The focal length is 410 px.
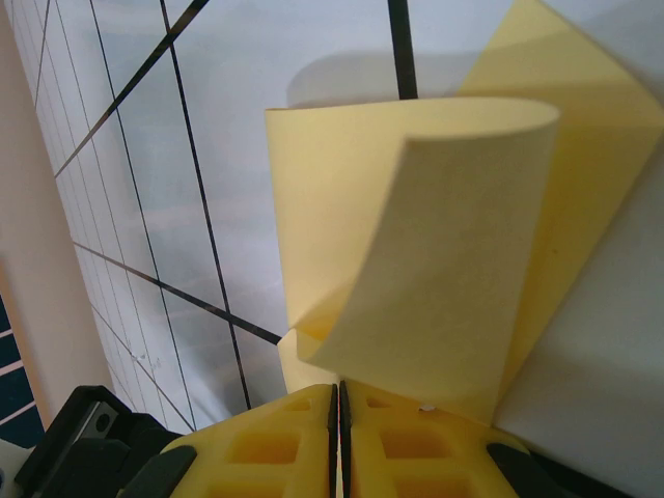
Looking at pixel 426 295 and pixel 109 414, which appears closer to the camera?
pixel 426 295

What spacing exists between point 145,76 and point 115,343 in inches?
16.90

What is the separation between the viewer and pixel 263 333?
13.5 centimetres

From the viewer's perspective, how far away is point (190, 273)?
18.3cm

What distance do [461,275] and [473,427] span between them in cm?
2.7

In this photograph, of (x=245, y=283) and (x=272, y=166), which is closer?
(x=272, y=166)

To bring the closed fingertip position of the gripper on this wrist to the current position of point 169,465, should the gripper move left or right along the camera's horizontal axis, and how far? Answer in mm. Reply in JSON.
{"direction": "left", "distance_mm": 26}

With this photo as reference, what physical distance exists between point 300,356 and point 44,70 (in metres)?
0.474

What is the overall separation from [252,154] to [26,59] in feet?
1.961

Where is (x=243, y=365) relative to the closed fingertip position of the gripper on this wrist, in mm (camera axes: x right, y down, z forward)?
(-36, 9, 64)

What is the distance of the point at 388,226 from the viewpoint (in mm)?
67

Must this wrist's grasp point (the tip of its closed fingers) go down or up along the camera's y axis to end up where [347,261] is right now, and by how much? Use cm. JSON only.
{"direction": "up", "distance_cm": 3.3}

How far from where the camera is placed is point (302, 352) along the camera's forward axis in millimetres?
94

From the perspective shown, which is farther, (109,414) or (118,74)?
(118,74)

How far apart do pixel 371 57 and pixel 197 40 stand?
0.246 ft

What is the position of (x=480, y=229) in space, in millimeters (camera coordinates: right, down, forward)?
(21, -3, 57)

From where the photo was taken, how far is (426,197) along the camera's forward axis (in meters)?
0.061

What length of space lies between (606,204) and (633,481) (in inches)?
1.43

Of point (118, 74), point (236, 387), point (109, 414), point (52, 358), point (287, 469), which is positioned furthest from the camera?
point (52, 358)

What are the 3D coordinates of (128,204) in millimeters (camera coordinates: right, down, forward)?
(-125, -30, 250)

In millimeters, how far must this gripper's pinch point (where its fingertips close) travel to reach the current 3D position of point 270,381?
53

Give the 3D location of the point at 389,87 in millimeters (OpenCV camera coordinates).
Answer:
(10, -28, 68)

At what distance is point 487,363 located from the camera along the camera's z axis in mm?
64

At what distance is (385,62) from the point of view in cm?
6.7

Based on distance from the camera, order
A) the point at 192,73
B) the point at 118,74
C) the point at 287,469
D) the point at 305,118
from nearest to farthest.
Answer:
the point at 287,469 < the point at 305,118 < the point at 192,73 < the point at 118,74

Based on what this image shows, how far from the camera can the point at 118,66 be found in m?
0.194

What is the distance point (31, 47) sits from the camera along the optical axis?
44.3 cm
